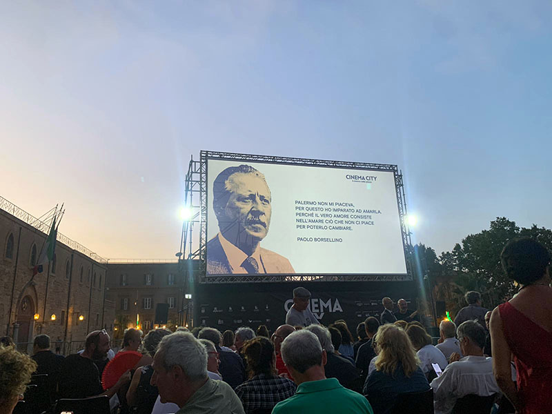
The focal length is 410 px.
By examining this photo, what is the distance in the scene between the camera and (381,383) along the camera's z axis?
2930 mm

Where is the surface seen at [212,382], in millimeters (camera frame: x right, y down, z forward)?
(-317, 880, 2066)

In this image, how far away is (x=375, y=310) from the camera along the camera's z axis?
42.0ft

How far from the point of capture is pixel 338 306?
12.5m

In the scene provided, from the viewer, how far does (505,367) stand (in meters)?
1.86

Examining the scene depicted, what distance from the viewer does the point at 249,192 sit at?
11914 mm

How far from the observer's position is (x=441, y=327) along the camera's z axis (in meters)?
5.00

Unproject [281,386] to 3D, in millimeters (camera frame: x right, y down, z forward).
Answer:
(35, 1228, 2816)

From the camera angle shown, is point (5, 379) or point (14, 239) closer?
point (5, 379)

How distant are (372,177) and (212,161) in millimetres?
5160

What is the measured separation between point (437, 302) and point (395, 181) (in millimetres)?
4043

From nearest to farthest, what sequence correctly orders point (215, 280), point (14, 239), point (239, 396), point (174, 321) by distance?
point (239, 396)
point (215, 280)
point (14, 239)
point (174, 321)

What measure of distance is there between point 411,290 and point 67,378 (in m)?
11.2

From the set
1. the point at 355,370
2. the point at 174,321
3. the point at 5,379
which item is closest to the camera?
the point at 5,379

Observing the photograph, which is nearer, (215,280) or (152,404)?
(152,404)

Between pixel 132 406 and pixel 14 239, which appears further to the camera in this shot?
pixel 14 239

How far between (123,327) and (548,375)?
43.6 metres

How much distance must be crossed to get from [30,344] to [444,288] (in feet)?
120

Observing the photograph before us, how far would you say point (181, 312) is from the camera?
13.5m

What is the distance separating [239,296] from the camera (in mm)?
11930

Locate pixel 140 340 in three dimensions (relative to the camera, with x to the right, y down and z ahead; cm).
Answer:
(-166, 163, 504)

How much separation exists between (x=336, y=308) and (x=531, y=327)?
11.0 m

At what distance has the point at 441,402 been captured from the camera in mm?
3055
